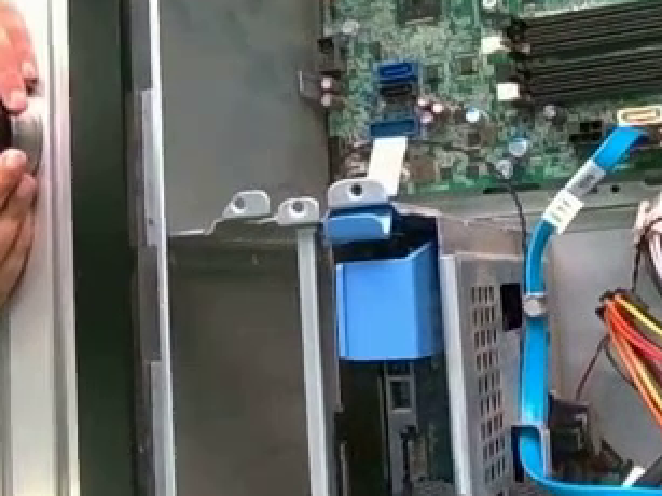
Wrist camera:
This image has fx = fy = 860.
What's the depth of point <587, 346> in this frame in millimeters? Roughly is fine.
345 millimetres
Hey, which is nearer the camera, point <26, 218> or point <546, 143>?
Point <546, 143>
Tell me how far it is between point <607, 37> and point <522, 343>. Measure in millimeters. Roughly is fine.
131 millimetres
So how much further back is point <335, 11> than point <522, 343>, then in millimeters? Roughly is fine.
98 millimetres
Tell me how far into the scene point <607, 37> sits, measured from the camera. Measure in millimeters. Roughly is fine.
330 millimetres
At what distance from the camera does point <208, 274> appear in millimeters? Roughly is fine.
302 millimetres
Between point <335, 11> and point <587, 346>, what's the distance in millimeters? Roughly is fine.
188 millimetres
